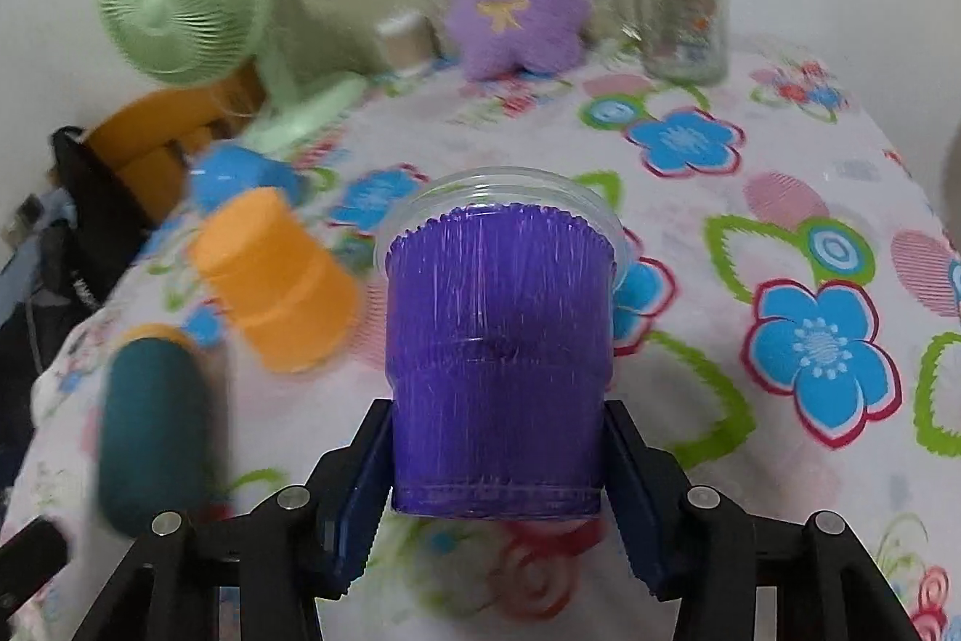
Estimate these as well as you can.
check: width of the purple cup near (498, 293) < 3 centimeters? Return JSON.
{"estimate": false}
